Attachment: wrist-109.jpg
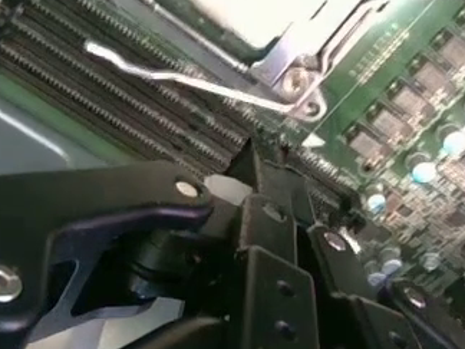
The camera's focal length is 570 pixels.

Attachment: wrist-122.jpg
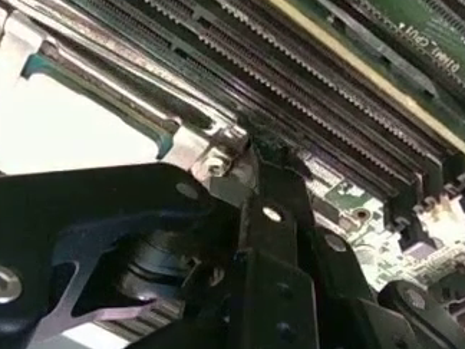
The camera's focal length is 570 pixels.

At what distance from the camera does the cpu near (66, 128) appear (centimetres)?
15.4
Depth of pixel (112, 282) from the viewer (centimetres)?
10.7
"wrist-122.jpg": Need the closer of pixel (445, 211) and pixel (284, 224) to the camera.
pixel (284, 224)
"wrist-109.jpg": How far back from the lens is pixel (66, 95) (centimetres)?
19.9
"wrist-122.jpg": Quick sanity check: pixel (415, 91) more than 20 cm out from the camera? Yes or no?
no
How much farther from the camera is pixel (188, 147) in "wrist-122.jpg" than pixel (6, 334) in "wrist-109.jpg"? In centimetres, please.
8.9
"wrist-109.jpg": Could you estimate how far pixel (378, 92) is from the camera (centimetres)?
19.5
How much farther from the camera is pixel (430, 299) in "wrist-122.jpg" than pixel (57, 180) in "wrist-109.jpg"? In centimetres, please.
2.4
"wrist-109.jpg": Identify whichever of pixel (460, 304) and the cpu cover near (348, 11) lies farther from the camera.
pixel (460, 304)
